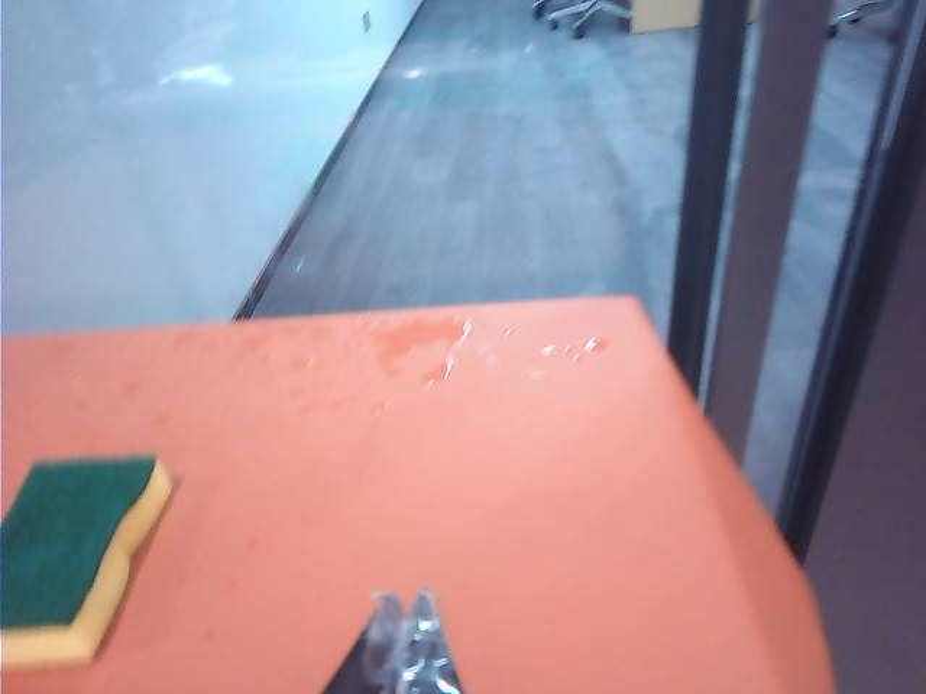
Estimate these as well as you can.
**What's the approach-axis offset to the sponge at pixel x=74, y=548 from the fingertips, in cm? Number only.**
15.2

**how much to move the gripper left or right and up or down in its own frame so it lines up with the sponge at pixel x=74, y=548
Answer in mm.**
184 to the left / 166 down

